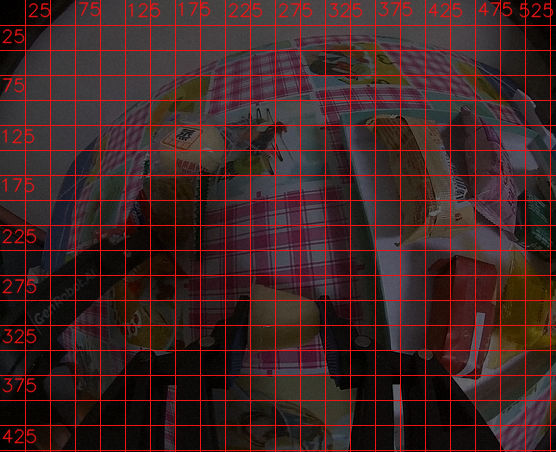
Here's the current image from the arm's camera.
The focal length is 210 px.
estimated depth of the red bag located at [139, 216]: 4.8 inches.
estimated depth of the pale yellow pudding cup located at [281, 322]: 4.0 inches.
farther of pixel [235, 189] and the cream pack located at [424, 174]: Pixel [235, 189].
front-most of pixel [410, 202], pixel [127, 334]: Pixel [410, 202].
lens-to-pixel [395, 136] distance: 4.4 inches.
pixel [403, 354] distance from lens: 2.7 inches.
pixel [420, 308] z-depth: 4.3 inches.
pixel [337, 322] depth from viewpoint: 3.5 inches.
